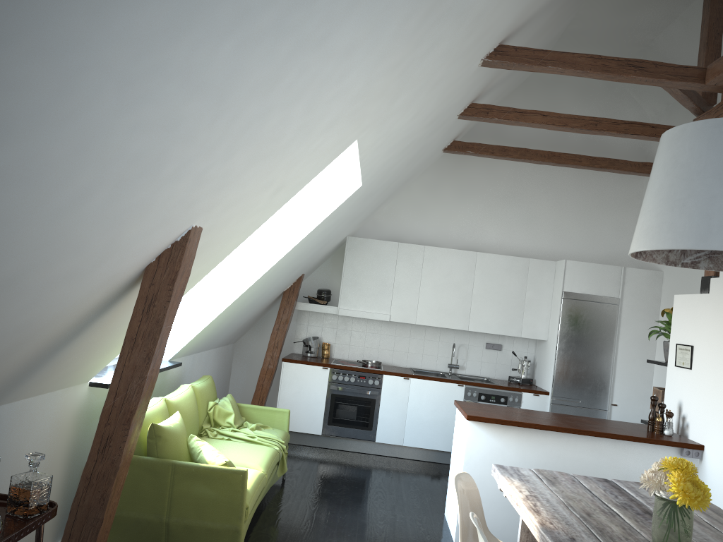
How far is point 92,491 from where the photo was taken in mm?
2720

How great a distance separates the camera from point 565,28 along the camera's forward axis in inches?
261

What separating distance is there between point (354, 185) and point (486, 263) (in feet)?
8.29

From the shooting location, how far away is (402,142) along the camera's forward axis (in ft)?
16.3

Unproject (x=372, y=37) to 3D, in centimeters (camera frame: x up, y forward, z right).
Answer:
(95, 254, 4)

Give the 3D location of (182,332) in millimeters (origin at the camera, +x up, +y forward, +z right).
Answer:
(-502, 5149, -1472)

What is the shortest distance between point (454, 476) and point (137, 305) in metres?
1.76

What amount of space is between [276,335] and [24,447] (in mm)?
3960

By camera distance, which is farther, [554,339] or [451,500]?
[554,339]

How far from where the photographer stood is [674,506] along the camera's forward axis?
8.00 feet

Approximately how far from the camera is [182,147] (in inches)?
80.8

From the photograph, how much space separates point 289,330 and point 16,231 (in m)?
5.95

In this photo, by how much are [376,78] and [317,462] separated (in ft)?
14.0

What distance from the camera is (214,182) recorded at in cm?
255

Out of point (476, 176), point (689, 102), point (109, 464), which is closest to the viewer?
point (109, 464)

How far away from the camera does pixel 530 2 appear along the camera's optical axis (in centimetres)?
424

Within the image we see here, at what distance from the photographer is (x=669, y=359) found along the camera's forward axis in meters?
5.08

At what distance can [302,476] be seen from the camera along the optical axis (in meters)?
5.67

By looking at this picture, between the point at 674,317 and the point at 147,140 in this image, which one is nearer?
the point at 147,140

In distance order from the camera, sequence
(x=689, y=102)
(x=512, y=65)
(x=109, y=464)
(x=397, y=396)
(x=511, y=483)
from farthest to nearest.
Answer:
(x=397, y=396), (x=689, y=102), (x=512, y=65), (x=511, y=483), (x=109, y=464)

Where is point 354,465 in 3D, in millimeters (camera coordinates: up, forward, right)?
(-1946, 6263, -74)

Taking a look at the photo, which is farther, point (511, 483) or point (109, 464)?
point (511, 483)

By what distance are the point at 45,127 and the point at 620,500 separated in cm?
307
